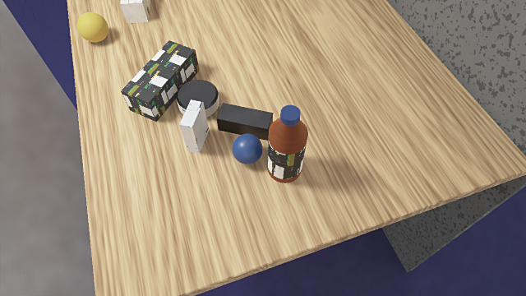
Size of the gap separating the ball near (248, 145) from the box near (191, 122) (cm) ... 6 cm
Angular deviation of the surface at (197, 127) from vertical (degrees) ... 0 deg
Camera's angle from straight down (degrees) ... 33 deg
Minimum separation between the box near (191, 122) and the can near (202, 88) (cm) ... 2 cm
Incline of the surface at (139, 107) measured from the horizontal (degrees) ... 90 deg
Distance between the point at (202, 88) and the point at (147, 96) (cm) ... 11 cm
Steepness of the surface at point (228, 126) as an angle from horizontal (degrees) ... 90 deg
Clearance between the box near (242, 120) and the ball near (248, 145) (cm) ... 2 cm
